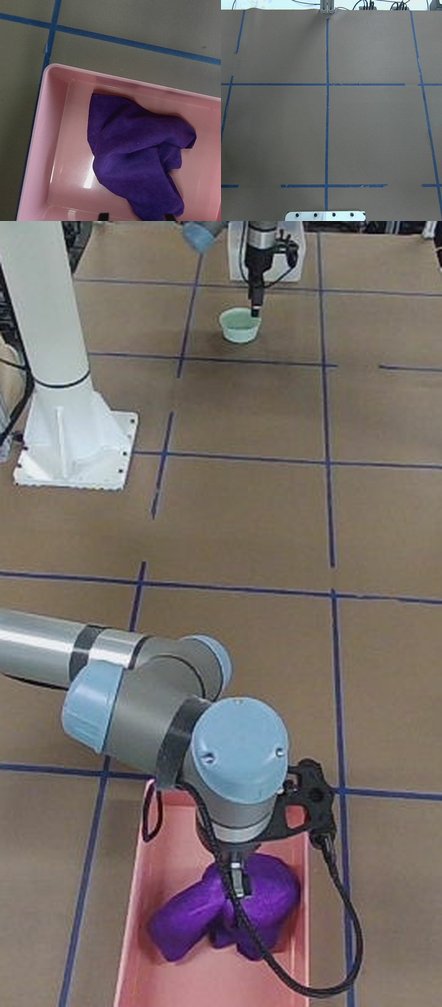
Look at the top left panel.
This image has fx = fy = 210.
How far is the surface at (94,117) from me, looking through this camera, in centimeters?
36.0
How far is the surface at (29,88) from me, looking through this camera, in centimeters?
37.5
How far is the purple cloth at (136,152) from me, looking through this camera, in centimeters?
33.6
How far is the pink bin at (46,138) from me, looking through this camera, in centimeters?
31.6
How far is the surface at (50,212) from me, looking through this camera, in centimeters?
37.1
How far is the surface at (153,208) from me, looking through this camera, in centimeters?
35.2
